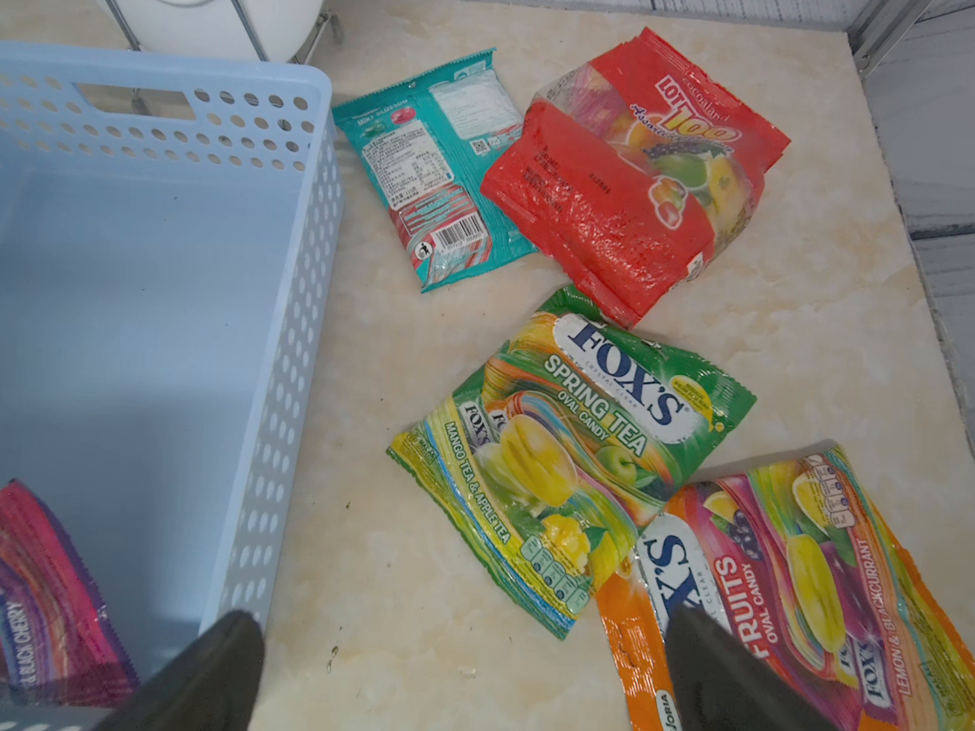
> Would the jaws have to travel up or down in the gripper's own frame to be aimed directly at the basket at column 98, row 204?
up
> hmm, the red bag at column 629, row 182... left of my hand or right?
right
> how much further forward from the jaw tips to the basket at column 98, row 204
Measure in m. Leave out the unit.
0.250
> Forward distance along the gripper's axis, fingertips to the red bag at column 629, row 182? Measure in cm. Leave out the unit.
20.8
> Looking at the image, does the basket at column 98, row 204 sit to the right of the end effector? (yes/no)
No.
